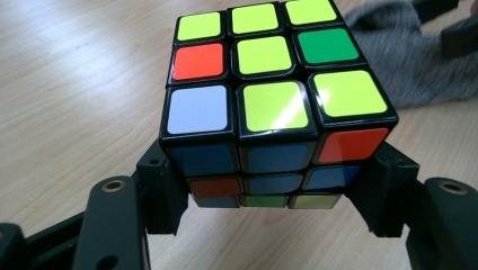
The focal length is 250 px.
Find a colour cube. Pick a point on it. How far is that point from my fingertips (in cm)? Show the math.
Where the fingertips would meet: pixel (261, 148), depth ≈ 11.2 cm
Colour cube: pixel (280, 115), depth ≈ 6.6 cm
Ahead = object depth - fingertip depth = 6.6 - 11.2 = -4.6 cm
Right of the fingertips ≈ 0.1 cm
Down from the fingertips ≈ -1.2 cm
Straight-line distance = sqrt(ahead^2 + right^2 + down^2) = sqrt((-4.6)^2 + 0.1^2 + (-1.2)^2) = 4.8 cm
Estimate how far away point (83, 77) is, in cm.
23.4
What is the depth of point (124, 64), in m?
0.244
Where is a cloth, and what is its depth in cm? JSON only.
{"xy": [424, 79], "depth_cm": 21.4}
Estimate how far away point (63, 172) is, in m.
0.174
